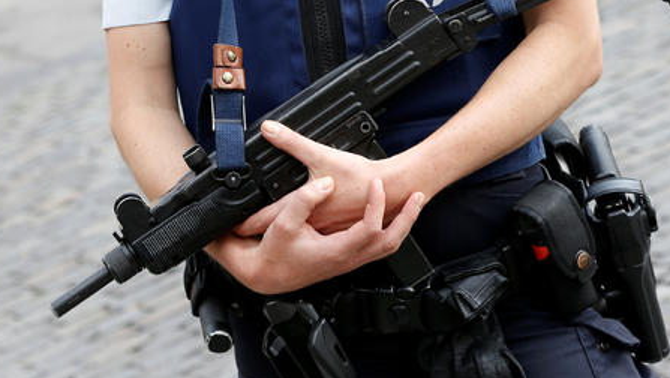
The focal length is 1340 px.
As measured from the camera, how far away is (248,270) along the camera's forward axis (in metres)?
2.16

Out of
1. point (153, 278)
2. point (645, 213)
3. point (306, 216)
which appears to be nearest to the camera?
point (306, 216)

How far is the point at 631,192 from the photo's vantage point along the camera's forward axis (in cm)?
246

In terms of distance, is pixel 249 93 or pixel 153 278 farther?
pixel 153 278

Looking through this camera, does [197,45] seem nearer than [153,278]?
Yes

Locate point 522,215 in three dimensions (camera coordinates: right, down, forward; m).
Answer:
(0.31, 0.04, 2.24)

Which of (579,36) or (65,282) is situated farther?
(65,282)

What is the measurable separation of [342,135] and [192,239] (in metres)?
0.30

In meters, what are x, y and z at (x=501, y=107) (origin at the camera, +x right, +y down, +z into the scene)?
(0.27, -0.13, 2.14)

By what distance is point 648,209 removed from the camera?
8.21ft

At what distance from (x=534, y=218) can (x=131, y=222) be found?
0.67 metres

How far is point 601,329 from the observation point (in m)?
2.26

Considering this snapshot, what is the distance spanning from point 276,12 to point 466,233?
1.62 feet

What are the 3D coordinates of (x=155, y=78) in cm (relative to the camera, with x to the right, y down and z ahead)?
(-32, -20, 239)

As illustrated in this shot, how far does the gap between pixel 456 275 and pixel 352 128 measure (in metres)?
0.30

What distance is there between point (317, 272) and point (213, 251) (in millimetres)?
253

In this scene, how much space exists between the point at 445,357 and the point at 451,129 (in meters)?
0.39

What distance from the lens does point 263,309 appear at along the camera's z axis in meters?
2.35

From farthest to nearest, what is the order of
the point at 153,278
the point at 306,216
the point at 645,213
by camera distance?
1. the point at 153,278
2. the point at 645,213
3. the point at 306,216

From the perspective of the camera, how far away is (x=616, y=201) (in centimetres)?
246

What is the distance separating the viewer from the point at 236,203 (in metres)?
2.19

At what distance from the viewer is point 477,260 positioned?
2.25m

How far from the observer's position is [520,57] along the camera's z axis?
2.18 metres
